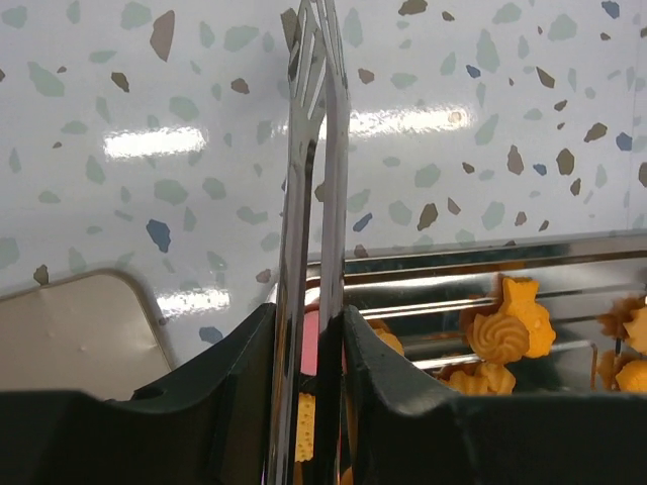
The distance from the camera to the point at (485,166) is 27cm.
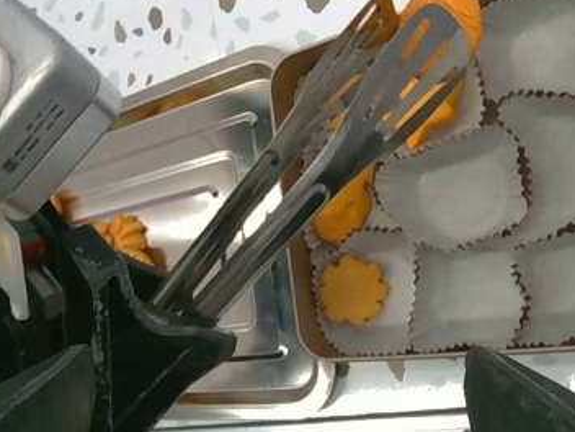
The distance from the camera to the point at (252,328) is 46cm.
